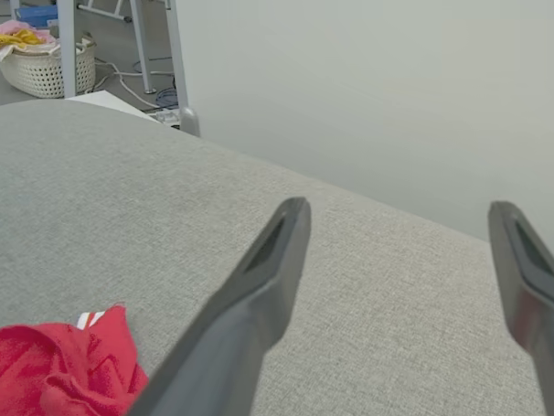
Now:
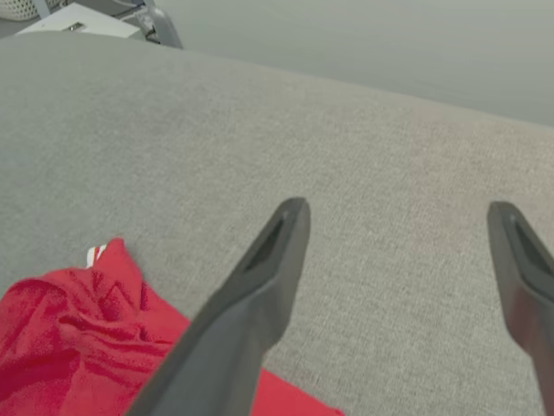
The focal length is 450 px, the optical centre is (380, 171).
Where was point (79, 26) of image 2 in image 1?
[111, 106]
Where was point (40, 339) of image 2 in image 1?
[6, 405]
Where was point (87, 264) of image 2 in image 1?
[79, 328]
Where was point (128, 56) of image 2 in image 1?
[163, 136]
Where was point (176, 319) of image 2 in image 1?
hidden
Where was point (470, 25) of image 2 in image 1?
[493, 170]
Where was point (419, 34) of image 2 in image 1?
[441, 171]
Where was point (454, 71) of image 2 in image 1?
[470, 212]
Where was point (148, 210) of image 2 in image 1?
[156, 284]
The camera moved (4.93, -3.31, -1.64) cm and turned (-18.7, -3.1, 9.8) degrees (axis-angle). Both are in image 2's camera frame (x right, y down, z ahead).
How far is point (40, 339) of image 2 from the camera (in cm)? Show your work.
Same point in image 1: (6, 405)
Lens distortion: too large to triangulate
Depth by eye ≈ 25.0 cm
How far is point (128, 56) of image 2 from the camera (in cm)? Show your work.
Same point in image 1: (163, 136)
Lens distortion: small
Corrected for the turn = (163, 136) rotated by (18.7, 3.1, -9.8) degrees = (163, 21)
Parallax in x = 163 − 128 = 35 px
Pixels from centre = 163 − 380 = -217 px
Depth = (focal length × move right − pixels from centre × move ahead) / parallax = (450 × 4.93 − (-217) × (-1.64)) / 35 = (2218.5 − 355.88) / 35 = 1862.62 / 35 = 53.2 cm
